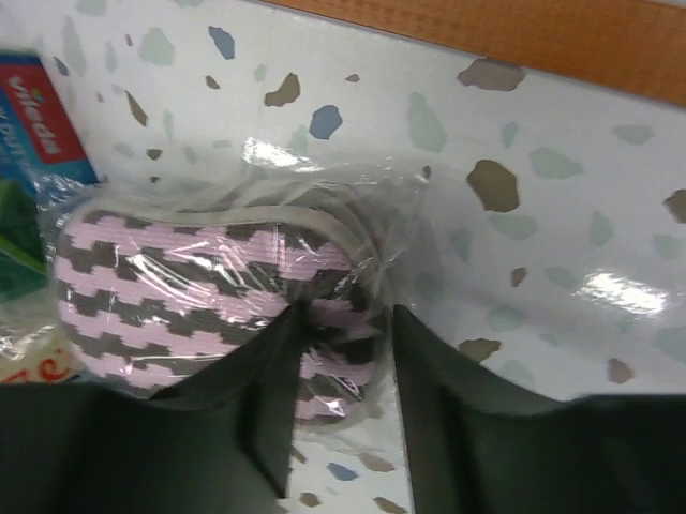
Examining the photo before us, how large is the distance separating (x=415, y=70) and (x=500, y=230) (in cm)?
6.6

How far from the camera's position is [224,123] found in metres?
0.190

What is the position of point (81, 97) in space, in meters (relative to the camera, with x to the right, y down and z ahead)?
(-0.143, -0.088, 0.221)

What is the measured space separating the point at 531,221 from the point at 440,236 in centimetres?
3.4

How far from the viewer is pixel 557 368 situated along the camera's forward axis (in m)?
0.167

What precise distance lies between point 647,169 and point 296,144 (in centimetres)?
12.8

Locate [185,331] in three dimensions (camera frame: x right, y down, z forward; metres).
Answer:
(-0.064, 0.026, 0.163)

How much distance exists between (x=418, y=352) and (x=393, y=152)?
0.298ft

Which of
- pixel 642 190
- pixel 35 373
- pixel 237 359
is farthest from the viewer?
pixel 35 373

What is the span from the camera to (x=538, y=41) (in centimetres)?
11.2

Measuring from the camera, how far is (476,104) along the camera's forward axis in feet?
0.475

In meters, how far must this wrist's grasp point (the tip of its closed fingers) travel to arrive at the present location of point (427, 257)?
0.045

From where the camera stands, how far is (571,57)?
0.111m

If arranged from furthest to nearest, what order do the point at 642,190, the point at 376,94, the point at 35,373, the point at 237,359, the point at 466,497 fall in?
the point at 35,373 → the point at 376,94 → the point at 642,190 → the point at 237,359 → the point at 466,497

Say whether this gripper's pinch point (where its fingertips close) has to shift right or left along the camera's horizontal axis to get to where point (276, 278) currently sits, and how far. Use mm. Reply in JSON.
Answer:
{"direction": "left", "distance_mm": 24}

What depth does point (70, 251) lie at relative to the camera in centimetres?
17.6

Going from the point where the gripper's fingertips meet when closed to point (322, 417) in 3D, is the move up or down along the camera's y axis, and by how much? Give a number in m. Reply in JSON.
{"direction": "down", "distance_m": 0.040}

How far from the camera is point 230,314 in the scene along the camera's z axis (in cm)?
15.2

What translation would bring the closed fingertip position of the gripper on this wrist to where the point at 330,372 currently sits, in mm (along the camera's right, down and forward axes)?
(-6, 21, 1)

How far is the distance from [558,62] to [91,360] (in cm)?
21.5

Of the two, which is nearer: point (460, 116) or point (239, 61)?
point (460, 116)

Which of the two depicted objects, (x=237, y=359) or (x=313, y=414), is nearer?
(x=237, y=359)

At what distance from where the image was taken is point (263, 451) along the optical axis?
80 millimetres

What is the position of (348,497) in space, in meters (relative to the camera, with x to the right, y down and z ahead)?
(-0.002, 0.139, 0.250)

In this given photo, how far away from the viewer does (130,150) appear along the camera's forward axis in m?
0.221

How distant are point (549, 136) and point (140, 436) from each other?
0.471 feet

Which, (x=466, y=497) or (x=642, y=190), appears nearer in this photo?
(x=466, y=497)
